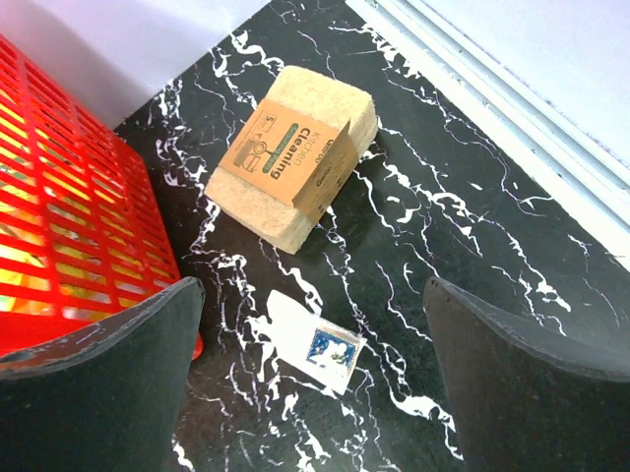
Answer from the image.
Depth-wise, of the small white packet and the red basket, the nearer is the red basket.
Physically, the small white packet is about 3.2 in in length.
The small white packet has a width of 1.8 in.
